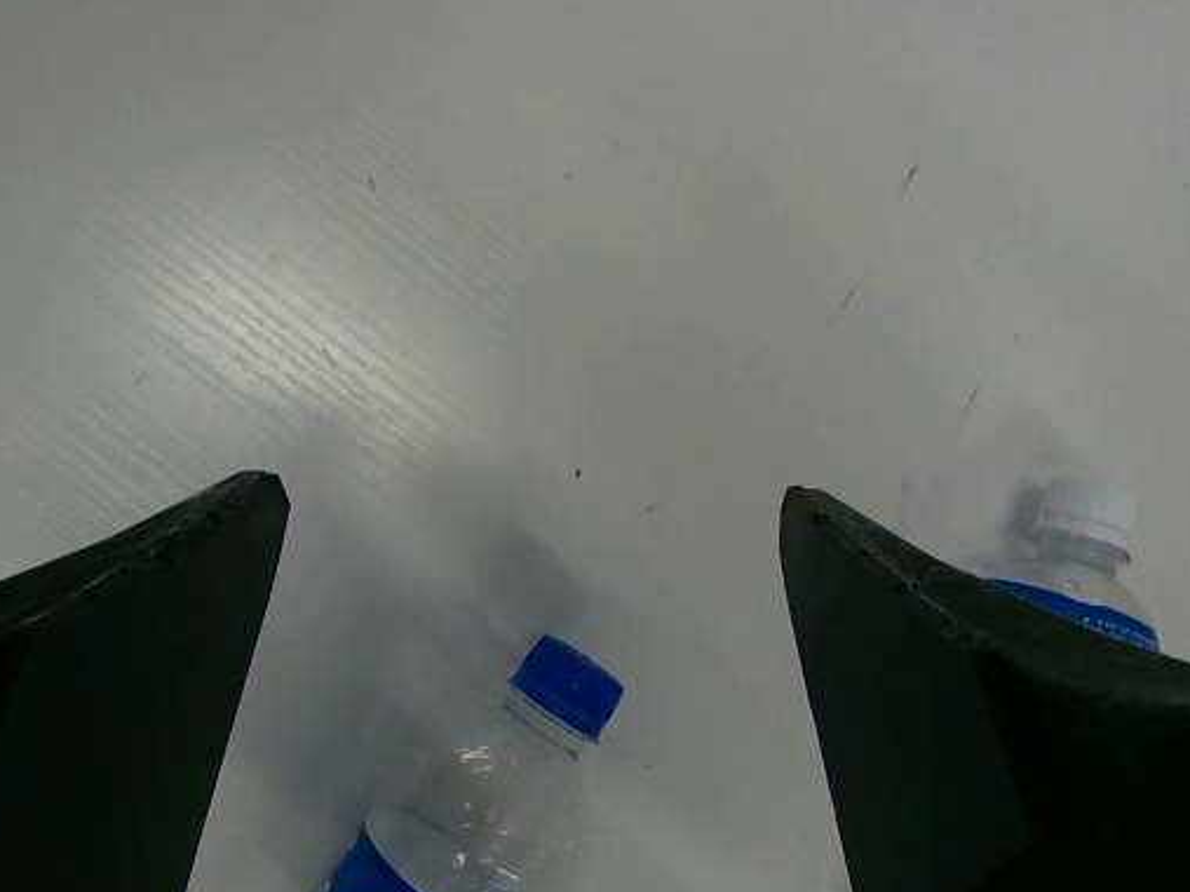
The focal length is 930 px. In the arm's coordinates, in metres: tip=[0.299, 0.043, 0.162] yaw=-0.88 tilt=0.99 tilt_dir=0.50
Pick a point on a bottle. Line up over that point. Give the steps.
Bottle: at (465, 853)
Going straight down, the gripper lands at: (412, 487)
Gap right in the image ≈ 0.012 m
Gap up in the image ≈ -0.100 m
Image right, in the arm's axes = (cos(yaw), sin(yaw)) = (cos(-0.88), sin(-0.88)) = (0.637, -0.771)
Image up, in the arm's axes = (-sin(yaw), cos(yaw)) = (0.771, 0.637)
Move = gap right × image right + gap up × image up = 0.012 × (0.637, -0.771) + (-0.100) × (0.771, 0.637) = (-0.069, -0.073) m
Goal = tip + move = (0.299, 0.043) + (-0.069, -0.073) = (0.230, -0.030) m
Length of the move = √((-0.069)² + (-0.073)²) = 0.100 m
Already lined up (within 0.02 m)? 0.100 ≥ 0.02, so no
